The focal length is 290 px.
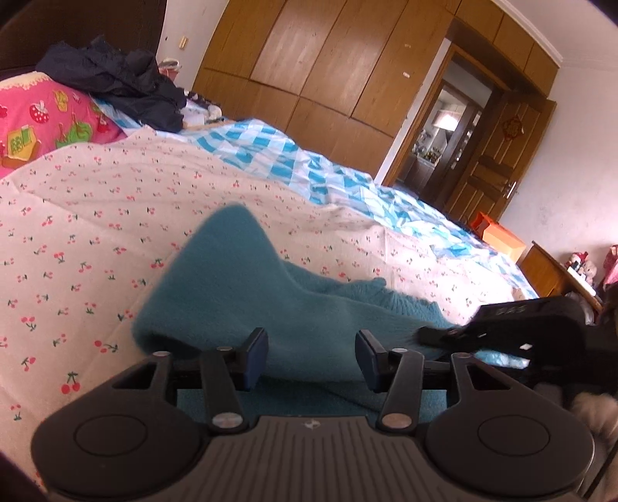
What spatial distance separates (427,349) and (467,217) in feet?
9.24

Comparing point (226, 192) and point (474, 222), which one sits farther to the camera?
point (474, 222)

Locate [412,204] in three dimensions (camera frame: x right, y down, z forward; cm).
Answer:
(41.8, -26.6, 112.6)

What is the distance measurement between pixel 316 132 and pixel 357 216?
1.69m

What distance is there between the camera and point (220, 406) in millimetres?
65

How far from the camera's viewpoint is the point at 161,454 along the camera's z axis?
4.4 cm

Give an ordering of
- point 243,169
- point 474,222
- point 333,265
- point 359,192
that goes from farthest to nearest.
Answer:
1. point 474,222
2. point 359,192
3. point 243,169
4. point 333,265

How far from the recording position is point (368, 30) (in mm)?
1556

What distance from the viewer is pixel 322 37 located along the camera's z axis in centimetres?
159.6

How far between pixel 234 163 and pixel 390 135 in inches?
72.92

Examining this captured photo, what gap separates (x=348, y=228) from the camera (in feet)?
1.58

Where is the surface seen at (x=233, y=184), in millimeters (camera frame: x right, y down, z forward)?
(-142, -151, 490)

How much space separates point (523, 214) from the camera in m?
1.96

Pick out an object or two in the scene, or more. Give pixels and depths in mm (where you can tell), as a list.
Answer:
- pink pillow [46, 119]
- blue checked quilt [289, 154]
- door [498, 161]: 2226 mm
- orange box [501, 241]: 1111 mm
- small teal knit sweater [247, 301]
- cherry-print sheet [77, 239]: 218 mm

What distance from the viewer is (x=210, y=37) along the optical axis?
152.9 centimetres

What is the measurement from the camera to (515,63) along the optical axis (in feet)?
5.25

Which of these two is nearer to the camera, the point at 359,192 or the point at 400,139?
the point at 359,192

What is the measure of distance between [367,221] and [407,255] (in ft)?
0.42
